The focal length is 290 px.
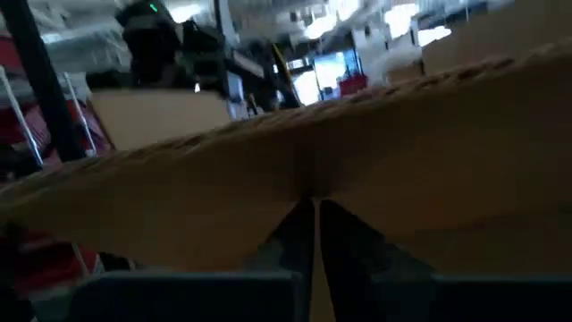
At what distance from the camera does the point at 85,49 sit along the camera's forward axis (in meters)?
3.481

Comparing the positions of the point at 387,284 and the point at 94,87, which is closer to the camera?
the point at 387,284

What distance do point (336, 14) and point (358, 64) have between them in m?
0.762

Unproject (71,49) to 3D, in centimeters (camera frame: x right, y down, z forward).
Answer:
(-258.8, -134.7, 343.4)

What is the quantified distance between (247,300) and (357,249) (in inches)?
1.56

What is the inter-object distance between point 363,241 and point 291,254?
0.019 m

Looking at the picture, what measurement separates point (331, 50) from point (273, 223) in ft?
14.695

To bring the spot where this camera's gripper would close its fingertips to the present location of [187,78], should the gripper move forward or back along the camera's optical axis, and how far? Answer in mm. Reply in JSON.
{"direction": "forward", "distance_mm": 329}

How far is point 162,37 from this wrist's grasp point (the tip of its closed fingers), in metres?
0.395

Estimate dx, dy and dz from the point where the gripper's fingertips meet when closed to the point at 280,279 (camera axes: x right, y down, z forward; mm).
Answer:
(-11, -5, -76)

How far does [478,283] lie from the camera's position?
0.110 ft

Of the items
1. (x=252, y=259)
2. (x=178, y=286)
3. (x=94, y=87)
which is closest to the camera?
(x=178, y=286)

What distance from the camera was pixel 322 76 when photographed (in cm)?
418.7

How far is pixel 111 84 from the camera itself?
1.333ft

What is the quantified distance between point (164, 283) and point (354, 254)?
0.044m

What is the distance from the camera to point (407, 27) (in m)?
4.086

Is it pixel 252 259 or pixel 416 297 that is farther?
pixel 252 259

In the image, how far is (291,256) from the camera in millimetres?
63

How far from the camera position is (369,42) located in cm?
416.1

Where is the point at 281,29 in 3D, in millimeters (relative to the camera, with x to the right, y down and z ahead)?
(-79, -1800, 3937)

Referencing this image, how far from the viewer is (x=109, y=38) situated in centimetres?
349.5

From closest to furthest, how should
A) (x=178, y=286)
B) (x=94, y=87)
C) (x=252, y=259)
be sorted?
(x=178, y=286) → (x=252, y=259) → (x=94, y=87)

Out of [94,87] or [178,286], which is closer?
[178,286]

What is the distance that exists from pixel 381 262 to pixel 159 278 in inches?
1.77

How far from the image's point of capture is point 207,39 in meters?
0.489

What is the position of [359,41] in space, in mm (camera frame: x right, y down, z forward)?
(1055, -1745, 4181)
